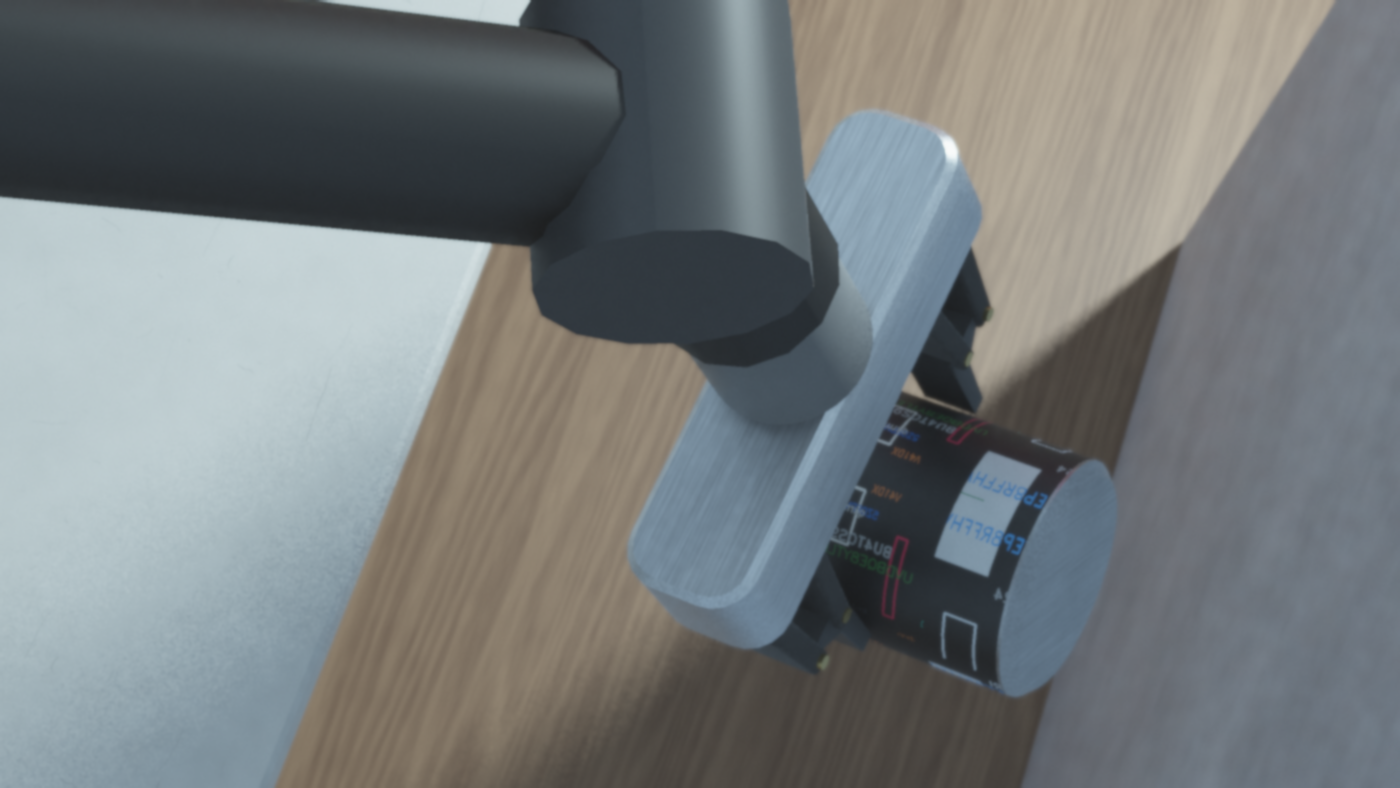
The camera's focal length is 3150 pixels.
pixel (62,164) camera depth (millimeters):
656
range offset pixel (1216,566) behind pixel (324,213) (millimeters):
692
farther from lens, pixel (1221,777) or pixel (1130,591):
pixel (1130,591)
depth to pixel (1001,671) (millimeters):
908
